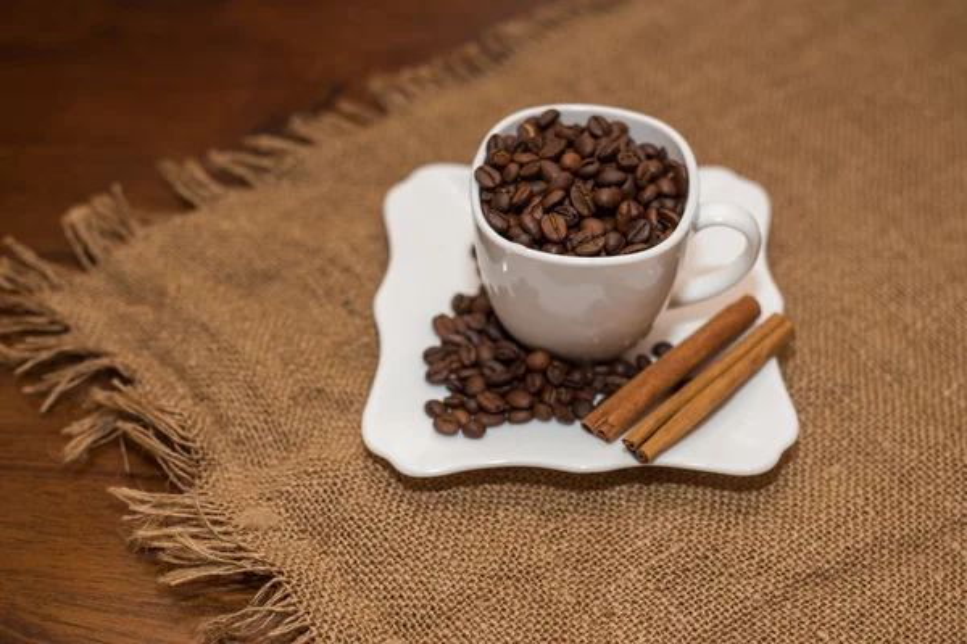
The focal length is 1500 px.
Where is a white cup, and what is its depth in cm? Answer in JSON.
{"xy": [603, 282], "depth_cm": 48.6}
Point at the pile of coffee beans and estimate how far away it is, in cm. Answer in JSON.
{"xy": [508, 375], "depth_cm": 52.1}
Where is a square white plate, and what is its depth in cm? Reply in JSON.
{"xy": [550, 445], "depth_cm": 50.6}
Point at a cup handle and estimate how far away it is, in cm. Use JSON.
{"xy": [734, 266], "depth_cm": 52.8}
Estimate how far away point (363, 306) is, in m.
0.579
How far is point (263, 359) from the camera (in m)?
0.557
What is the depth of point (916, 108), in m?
0.669
